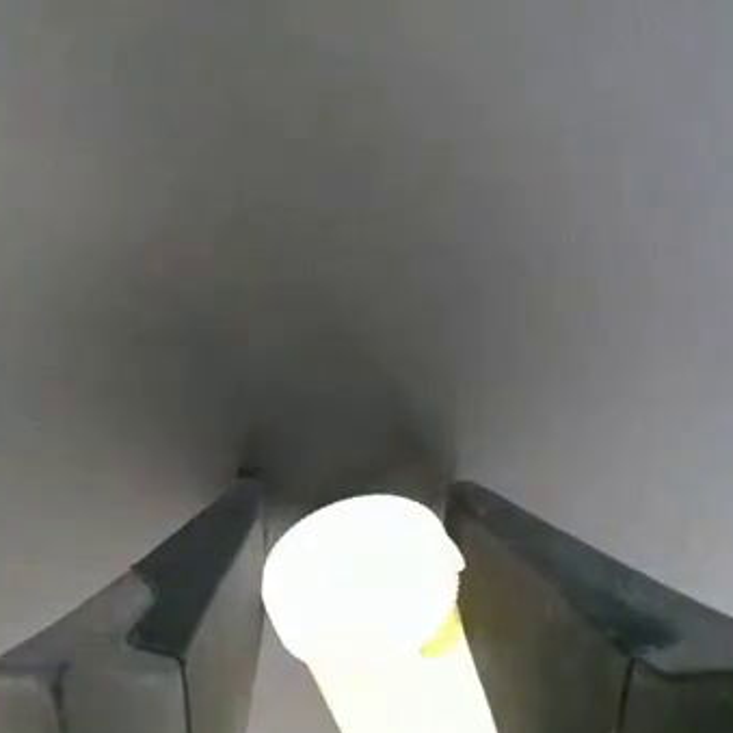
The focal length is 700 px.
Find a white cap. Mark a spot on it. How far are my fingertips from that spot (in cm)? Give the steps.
Where the fingertips would meet: pixel (353, 518), depth: about 11.0 cm
White cap: pixel (362, 565), depth: about 9.3 cm
Ahead = object depth - fingertip depth = 9.3 - 11.0 = -1.7 cm
Right of the fingertips: about 0.0 cm
Down from the fingertips: about 0.3 cm
Total distance = sqrt(ahead^2 + right^2 + down^2) = sqrt((-1.7)^2 + 0.0^2 + 0.3^2) = 1.7 cm
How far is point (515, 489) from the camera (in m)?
0.110
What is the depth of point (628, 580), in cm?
7.1
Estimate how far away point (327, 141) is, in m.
0.088
